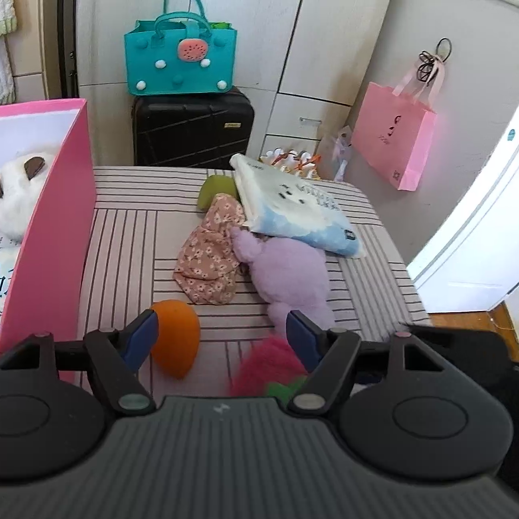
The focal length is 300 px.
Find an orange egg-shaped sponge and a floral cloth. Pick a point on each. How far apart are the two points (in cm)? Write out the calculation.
Orange egg-shaped sponge: at (174, 350), depth ≈ 18.1 cm
Floral cloth: at (208, 264), depth ≈ 22.7 cm
Difference in the image plane ≈ 5.7 cm
Depth difference = 22.7 − 18.1 = 4.6 cm
Straight-line distance = √(difference in the image plane² + depth difference²) = √(5.7² + 4.6²) = 7.3 cm
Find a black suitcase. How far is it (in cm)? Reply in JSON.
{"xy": [194, 130], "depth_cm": 79.9}
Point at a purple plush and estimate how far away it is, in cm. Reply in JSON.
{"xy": [290, 276], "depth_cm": 21.9}
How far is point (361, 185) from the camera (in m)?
1.008
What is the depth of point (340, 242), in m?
0.268
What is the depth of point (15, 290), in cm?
10.2
